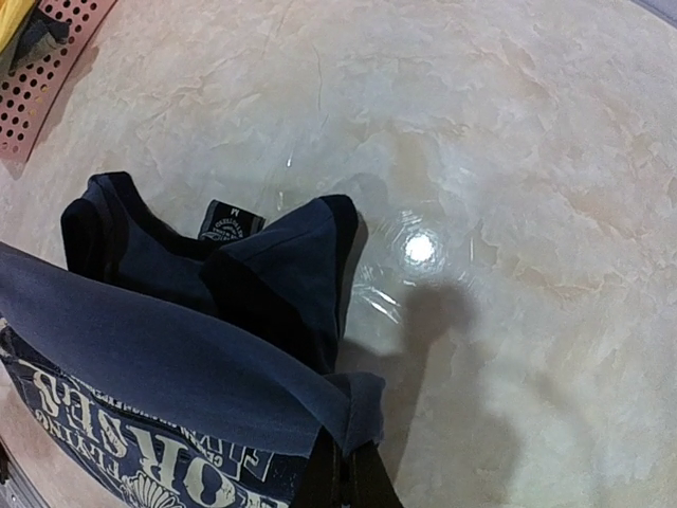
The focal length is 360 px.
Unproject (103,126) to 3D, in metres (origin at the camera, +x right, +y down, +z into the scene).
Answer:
(-0.213, -0.113, 0.263)

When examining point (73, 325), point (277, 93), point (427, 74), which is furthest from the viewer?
point (277, 93)

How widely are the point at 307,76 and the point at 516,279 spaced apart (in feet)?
0.585

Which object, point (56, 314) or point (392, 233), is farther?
point (392, 233)

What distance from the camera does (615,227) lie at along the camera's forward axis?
165 mm

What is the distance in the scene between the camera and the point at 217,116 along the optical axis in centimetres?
23.0

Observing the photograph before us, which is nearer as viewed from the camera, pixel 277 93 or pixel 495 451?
pixel 495 451

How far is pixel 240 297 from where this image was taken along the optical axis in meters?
0.180

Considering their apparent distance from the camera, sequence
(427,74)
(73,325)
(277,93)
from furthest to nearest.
(277,93) > (427,74) > (73,325)

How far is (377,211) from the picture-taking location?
0.198 m

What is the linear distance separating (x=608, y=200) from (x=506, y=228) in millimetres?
69

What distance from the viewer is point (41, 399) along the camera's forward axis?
0.186 m

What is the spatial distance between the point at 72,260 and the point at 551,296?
0.995ft

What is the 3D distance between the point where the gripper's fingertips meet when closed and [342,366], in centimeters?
10.3

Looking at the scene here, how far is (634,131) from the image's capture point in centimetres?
16.4

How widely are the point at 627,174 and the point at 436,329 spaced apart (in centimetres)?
15.0

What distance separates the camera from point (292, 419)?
10.0 cm

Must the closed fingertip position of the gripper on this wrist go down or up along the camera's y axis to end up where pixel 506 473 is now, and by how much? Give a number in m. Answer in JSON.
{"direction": "down", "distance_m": 0.075}

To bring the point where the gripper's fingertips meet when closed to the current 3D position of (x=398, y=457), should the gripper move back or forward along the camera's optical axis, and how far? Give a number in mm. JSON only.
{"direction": "back", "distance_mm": 22}

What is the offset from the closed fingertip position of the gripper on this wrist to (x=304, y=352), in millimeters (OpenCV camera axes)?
(-19, -3, 80)

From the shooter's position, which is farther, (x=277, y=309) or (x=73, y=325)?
(x=277, y=309)

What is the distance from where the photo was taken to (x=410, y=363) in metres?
0.187

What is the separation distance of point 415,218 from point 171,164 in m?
0.174

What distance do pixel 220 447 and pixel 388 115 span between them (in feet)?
0.667

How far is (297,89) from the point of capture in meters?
0.217

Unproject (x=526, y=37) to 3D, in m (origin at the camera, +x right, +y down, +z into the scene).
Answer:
(0.121, -0.140, 0.185)

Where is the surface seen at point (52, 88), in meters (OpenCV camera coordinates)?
(-0.317, -0.181, 0.280)
